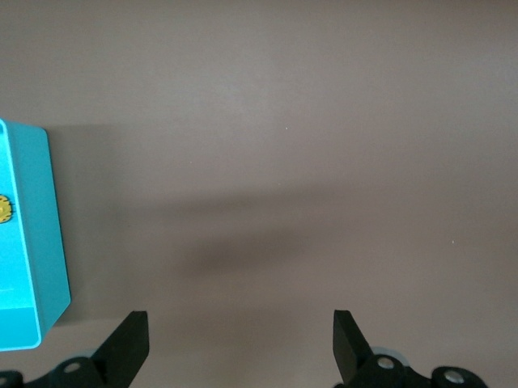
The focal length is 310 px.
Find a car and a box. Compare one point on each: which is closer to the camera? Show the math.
Car: pixel (4, 209), depth ~ 49.7 cm
Box: pixel (28, 242), depth ~ 42.2 cm
Compare the depths: 42.2 < 49.7
Answer: box
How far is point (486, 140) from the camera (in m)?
0.55
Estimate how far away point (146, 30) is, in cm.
47.2
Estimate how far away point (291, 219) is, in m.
0.55
